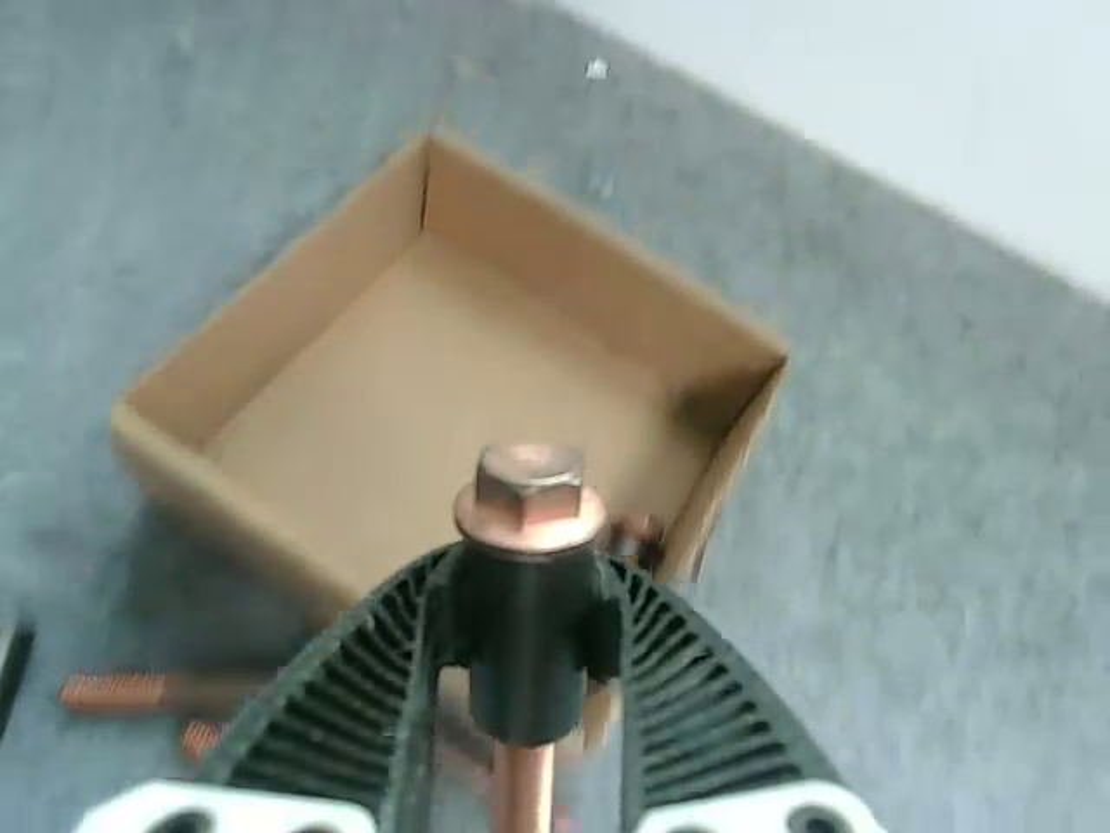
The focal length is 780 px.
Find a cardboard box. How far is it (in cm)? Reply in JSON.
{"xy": [261, 330], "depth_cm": 25.0}
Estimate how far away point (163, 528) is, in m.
0.24
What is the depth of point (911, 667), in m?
0.28
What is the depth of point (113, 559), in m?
0.24
